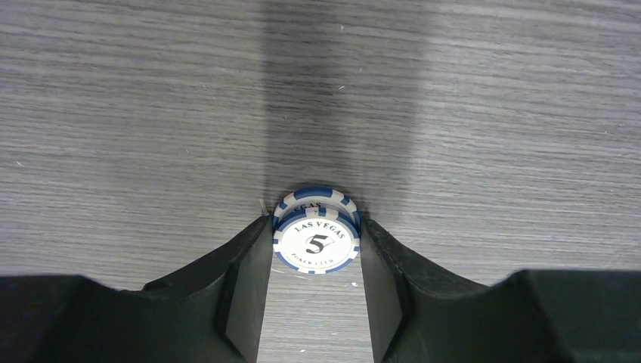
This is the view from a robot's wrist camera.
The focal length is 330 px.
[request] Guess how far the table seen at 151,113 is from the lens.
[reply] The camera is 12.0 cm from the table seen at 151,113.
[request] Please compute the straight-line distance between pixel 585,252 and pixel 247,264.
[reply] Just about 16.9 cm.
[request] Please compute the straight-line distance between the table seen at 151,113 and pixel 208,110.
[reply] That's roughly 2.1 cm.
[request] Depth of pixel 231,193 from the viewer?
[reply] Estimated at 14.1 cm.
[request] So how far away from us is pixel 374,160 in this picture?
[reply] 13.2 cm or so.
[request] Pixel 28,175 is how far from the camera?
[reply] About 13.6 cm from the camera.
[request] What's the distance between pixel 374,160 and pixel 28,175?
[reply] Around 14.4 cm, point to point.
